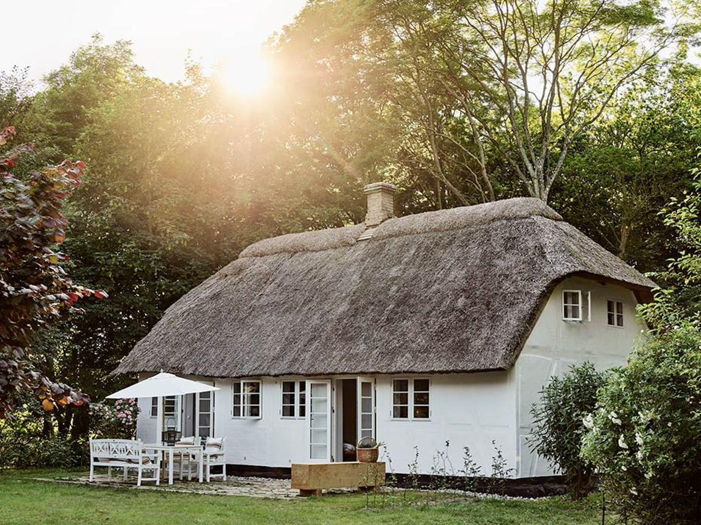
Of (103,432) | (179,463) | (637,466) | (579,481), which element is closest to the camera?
(637,466)

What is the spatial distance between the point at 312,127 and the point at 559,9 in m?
7.81

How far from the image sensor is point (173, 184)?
1003 inches

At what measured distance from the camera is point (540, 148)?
26647 millimetres

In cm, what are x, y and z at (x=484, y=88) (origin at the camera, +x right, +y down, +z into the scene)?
(381, -496, 2481)

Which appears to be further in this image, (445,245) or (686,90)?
(686,90)

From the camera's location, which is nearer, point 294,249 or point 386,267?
point 386,267

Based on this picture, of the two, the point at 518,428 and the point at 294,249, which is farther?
the point at 294,249

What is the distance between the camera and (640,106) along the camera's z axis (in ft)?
84.4

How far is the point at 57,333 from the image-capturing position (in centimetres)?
2019

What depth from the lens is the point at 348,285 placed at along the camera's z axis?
18.3 m

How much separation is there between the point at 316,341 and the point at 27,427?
11.2 meters

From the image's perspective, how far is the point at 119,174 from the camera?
995 inches

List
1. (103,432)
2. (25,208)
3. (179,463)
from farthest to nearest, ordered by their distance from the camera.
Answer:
(103,432)
(179,463)
(25,208)

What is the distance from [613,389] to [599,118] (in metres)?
20.0

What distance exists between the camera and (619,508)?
8.54 metres

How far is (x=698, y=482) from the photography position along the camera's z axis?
823 cm

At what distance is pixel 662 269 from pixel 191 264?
13080mm

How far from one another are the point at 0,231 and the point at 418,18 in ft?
59.6

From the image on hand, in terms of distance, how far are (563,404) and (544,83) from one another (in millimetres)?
13709

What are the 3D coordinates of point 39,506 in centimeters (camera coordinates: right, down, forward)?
(-413, 325, 1144)

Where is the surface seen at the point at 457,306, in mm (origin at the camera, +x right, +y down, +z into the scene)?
(1899, 788, 15391)

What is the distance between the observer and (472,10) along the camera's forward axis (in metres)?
22.5
